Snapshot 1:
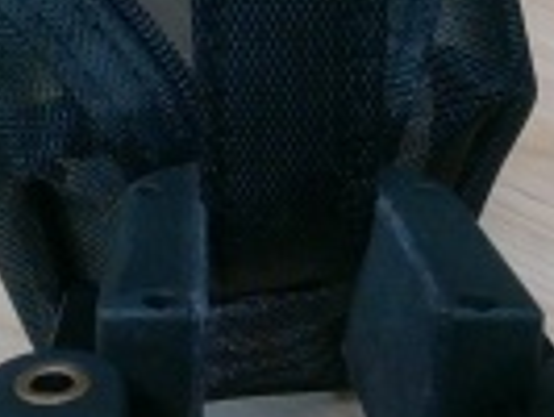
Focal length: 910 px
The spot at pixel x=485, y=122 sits 0.10 m from the camera.
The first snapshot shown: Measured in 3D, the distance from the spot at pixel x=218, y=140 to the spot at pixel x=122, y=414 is 0.03 m.
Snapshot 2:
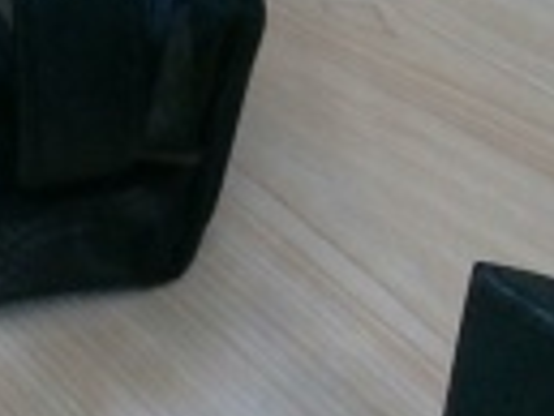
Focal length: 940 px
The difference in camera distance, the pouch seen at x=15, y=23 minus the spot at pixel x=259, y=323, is -0.05 m.
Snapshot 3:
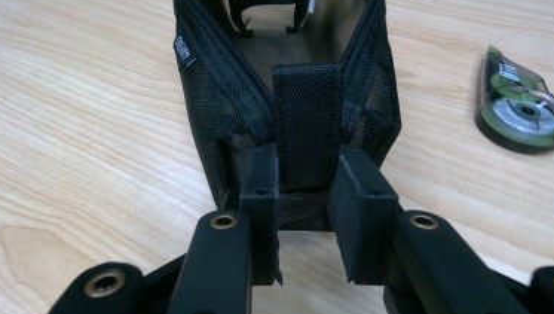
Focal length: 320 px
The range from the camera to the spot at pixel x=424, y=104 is 0.22 m.
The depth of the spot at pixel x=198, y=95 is 0.10 m.
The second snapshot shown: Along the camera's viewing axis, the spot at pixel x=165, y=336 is 0.18 m out.
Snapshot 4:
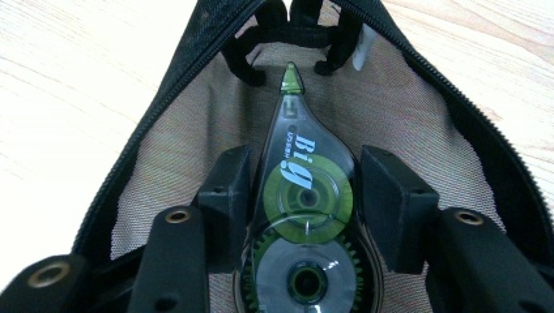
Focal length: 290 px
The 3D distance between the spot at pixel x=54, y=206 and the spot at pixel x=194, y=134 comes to 0.08 m.
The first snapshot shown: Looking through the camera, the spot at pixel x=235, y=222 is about 0.09 m away.
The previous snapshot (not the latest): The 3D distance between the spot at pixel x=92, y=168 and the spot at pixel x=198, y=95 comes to 0.12 m.
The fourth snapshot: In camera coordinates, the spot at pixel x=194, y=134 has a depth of 0.15 m.
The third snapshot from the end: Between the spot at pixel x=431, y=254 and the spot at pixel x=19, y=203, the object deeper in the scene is the spot at pixel x=431, y=254.
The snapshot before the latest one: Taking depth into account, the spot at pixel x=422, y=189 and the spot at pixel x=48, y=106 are 0.24 m apart.
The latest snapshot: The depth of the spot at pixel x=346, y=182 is 0.09 m.
